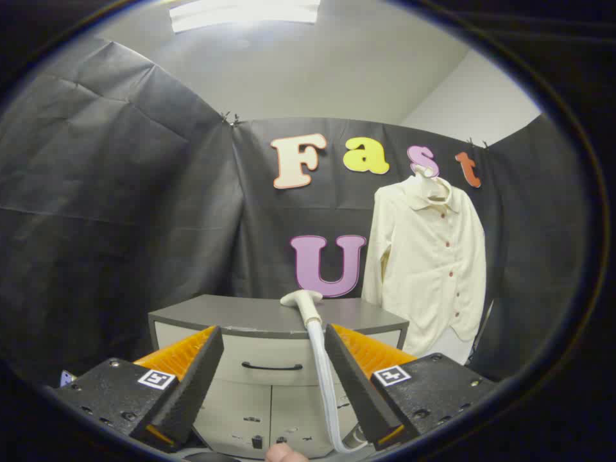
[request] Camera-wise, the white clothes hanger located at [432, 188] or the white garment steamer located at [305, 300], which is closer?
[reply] Looking at the white clothes hanger located at [432, 188] and the white garment steamer located at [305, 300], what sits nearer the lens is the white garment steamer.
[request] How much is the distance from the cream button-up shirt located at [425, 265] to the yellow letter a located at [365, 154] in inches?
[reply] A string stretched from the cream button-up shirt located at [425, 265] to the yellow letter a located at [365, 154] would measure 28.4 inches.
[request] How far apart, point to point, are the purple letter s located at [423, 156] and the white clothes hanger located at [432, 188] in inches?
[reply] The purple letter s located at [423, 156] and the white clothes hanger located at [432, 188] are 22.5 inches apart.
